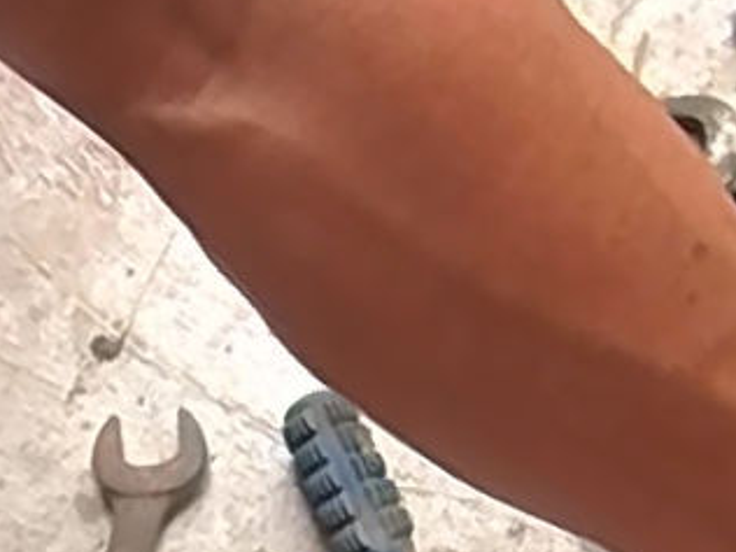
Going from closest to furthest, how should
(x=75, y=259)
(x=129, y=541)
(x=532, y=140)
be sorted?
(x=532, y=140) < (x=129, y=541) < (x=75, y=259)

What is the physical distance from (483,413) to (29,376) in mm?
272

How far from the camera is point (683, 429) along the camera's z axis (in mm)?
265

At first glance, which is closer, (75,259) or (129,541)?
(129,541)

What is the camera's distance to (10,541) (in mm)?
468

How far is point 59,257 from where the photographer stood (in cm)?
51.7

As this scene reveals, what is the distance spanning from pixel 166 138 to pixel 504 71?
0.07 metres

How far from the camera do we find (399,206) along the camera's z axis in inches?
9.89

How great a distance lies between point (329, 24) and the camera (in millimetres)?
244

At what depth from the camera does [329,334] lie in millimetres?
271

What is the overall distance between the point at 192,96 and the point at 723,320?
10.9 centimetres

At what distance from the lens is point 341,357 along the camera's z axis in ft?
0.91

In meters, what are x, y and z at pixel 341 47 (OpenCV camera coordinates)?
(-0.005, -0.040, 0.245)

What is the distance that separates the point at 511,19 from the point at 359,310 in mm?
61

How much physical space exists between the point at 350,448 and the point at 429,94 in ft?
0.74

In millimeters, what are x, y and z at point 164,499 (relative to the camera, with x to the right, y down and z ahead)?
(-72, 79, 467)

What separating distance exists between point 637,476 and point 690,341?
32mm

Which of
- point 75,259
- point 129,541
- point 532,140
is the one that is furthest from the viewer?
point 75,259

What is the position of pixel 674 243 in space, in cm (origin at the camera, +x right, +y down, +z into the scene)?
(5.7, -0.6, 25.5)

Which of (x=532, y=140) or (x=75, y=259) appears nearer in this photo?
(x=532, y=140)

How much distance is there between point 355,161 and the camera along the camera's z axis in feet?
0.82

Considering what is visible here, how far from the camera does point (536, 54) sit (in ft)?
0.81
